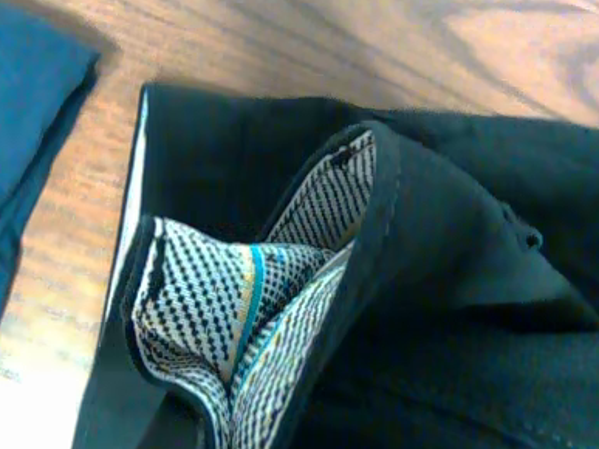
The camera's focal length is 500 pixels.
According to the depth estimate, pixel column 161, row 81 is 24 centimeters from the camera.
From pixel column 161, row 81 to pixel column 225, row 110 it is 3 centimeters.
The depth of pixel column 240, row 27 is 25 centimeters.
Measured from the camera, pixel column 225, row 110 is 24 centimeters away.
